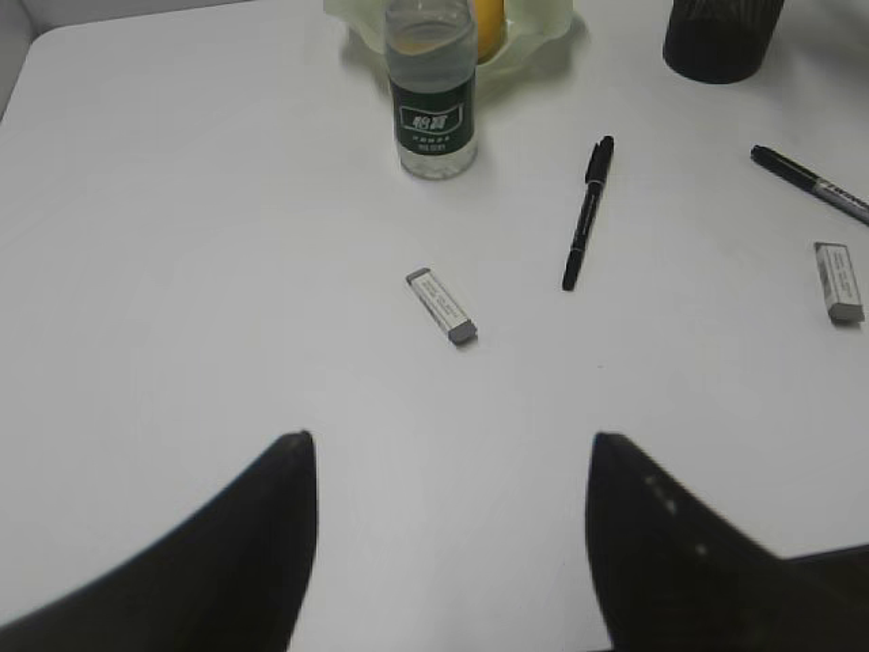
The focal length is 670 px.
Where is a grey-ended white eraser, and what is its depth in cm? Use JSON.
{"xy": [451, 318], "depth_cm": 39.9}
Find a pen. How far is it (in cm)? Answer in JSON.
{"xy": [599, 166], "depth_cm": 47.1}
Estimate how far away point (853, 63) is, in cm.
53.6
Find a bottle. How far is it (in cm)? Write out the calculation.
Position in the image: (429, 33)
Opposite edges: (391, 89), (473, 89)
Span in pixels = 473 - 391 = 82 px
True span ≈ 5.3 cm
Depth = focal length * true span / span in pixels = 670 * 5.3 / 82 = 43.3 cm
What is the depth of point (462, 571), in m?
0.32
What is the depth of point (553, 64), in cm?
56.0
